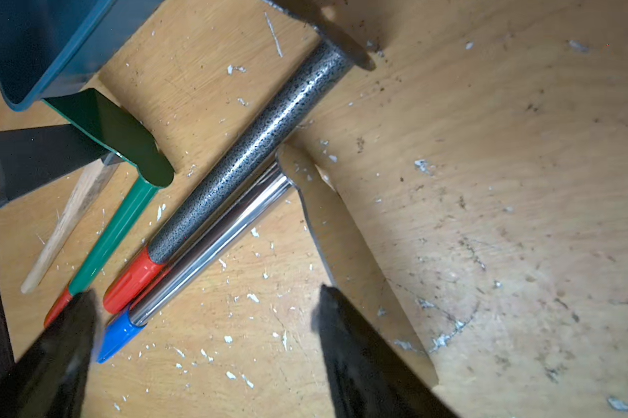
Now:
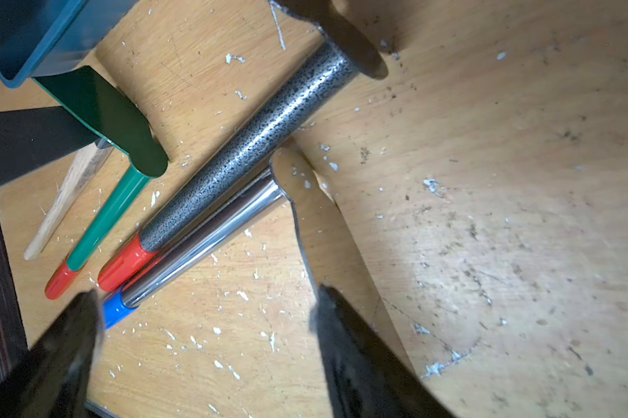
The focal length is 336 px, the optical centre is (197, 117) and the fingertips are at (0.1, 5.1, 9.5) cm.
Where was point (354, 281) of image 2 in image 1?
[359, 267]
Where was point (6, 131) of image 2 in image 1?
[18, 147]
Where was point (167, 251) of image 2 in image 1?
[175, 261]
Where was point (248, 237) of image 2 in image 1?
[256, 237]
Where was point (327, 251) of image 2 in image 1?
[332, 241]
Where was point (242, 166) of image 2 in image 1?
[249, 164]
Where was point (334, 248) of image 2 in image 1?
[338, 237]
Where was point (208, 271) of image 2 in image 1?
[217, 278]
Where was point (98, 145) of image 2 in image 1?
[104, 161]
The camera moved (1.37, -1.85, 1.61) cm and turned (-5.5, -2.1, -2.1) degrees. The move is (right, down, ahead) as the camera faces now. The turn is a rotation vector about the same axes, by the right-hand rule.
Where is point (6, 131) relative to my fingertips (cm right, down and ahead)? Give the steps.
Match in image 1: (18, 147)
Lens distortion: small
Without the rotation = (18, 147) rotated by (5.5, 2.1, 2.1) degrees = (34, 108)
Disparity in x = 34 − 6 = 28 px
Pixels from centre = 34 − 197 = -163 px
Depth = (focal length × move right − pixels from centre × move ahead) / disparity = (336 × 1.37 − (-163) × 1.61) / 28 = (460.32 − (-262.43)) / 28 = 722.75 / 28 = 25.8 cm
Right of the camera = (x − centre x) × depth / focal length = (6 − 197) × 25.8 / 336 = -14.7 cm
Down from the camera = (y − centre y) × depth / focal length = (131 − 117) × 25.8 / 336 = 1.1 cm
Offset = (right, down, depth) − fingertips = (-14.7, 1.1, 25.8) − (0.1, 5.1, 9.5) = (-14.8, -4.0, 16.3) cm
Would closing now pinch that exact spot? no
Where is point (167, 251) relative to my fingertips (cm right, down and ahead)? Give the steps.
Match in image 1: (175, 261)
Lens distortion: small
Without the rotation = (175, 261) rotated by (5.5, 2.1, 2.1) degrees = (183, 223)
Disparity in y = 223 − 251 = -28 px
Pixels from centre = 223 − 117 = 106 px
Depth = (focal length × move down − pixels from centre × move ahead) / disparity = (336 × (-1.85) − 106 × 1.61) / (-28) = (-621.6 − 170.66) / (-28) = -792.26 / (-28) = 28.3 cm
Right of the camera ≈ -2.5 cm
Down from the camera ≈ 10.6 cm
Offset = (right, down, depth) − fingertips = (-2.5, 10.6, 28.3) − (0.1, 5.1, 9.5) = (-2.6, 5.5, 18.8) cm
Would closing now pinch that exact spot? no
